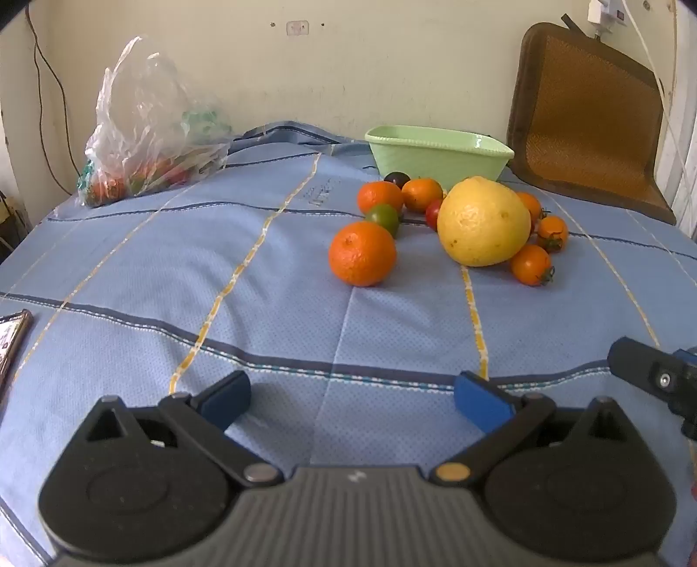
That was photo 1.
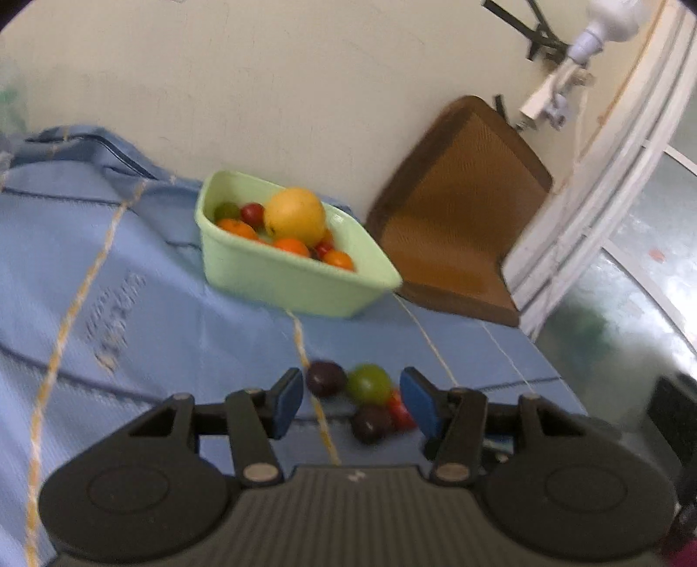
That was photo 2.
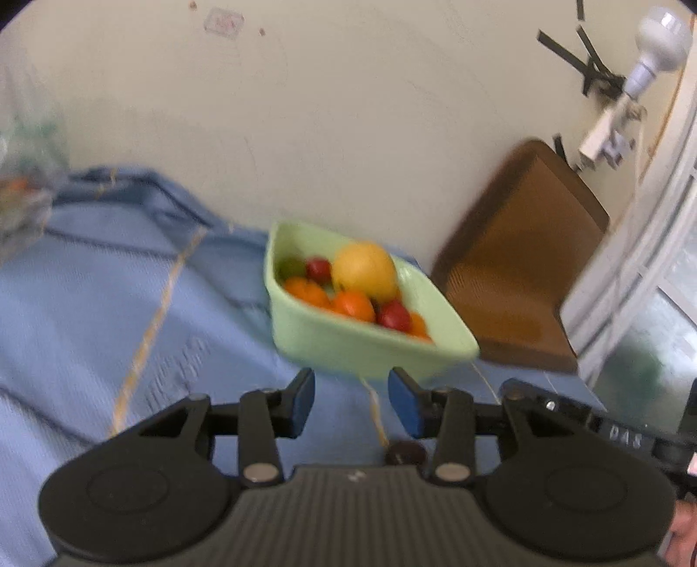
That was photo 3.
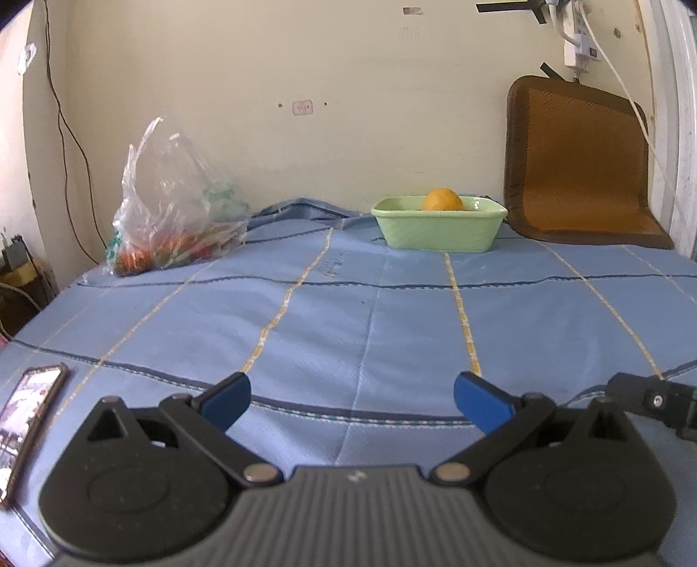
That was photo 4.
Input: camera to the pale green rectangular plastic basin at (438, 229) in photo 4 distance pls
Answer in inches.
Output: around 14.3 inches
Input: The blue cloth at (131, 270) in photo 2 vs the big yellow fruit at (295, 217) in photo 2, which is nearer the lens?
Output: the blue cloth
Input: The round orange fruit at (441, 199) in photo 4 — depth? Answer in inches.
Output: around 17.1 inches
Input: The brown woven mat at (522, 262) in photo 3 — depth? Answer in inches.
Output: around 17.8 inches
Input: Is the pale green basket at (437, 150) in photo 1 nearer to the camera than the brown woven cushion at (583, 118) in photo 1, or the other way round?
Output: the pale green basket
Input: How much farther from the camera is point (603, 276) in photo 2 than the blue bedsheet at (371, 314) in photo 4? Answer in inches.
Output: 9.8 inches
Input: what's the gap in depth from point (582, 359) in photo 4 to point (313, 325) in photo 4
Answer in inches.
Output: around 2.8 inches
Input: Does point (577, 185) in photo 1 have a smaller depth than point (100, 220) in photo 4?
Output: yes
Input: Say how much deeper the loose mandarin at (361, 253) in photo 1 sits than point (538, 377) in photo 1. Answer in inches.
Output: around 1.5 inches
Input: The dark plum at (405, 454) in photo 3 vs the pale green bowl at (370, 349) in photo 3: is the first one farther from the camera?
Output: no
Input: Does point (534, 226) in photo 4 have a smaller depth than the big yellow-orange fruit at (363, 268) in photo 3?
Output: no
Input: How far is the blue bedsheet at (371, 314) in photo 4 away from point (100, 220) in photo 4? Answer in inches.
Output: around 26.9 inches
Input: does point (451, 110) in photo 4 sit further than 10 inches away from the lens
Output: yes
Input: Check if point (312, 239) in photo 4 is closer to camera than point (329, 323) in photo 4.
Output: no
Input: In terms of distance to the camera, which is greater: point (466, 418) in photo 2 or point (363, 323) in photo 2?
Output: point (363, 323) in photo 2
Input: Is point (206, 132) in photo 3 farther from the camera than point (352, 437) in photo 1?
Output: yes
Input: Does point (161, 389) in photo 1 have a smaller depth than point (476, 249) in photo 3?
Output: yes
